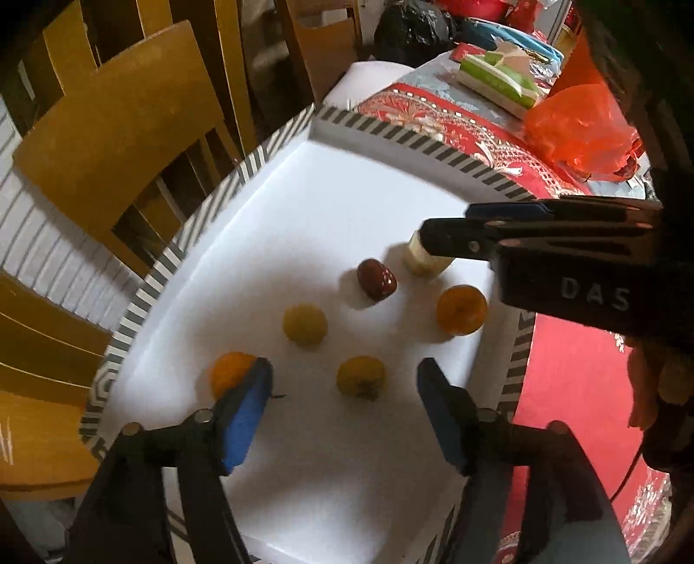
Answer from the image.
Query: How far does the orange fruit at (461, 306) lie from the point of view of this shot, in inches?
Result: Looks like 5.6 inches.
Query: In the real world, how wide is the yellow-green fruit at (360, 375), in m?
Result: I'd estimate 0.026 metres.
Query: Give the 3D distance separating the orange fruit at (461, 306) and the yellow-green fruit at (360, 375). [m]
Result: ~0.069 metres
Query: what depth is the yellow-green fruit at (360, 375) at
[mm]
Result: Around 131 millimetres.
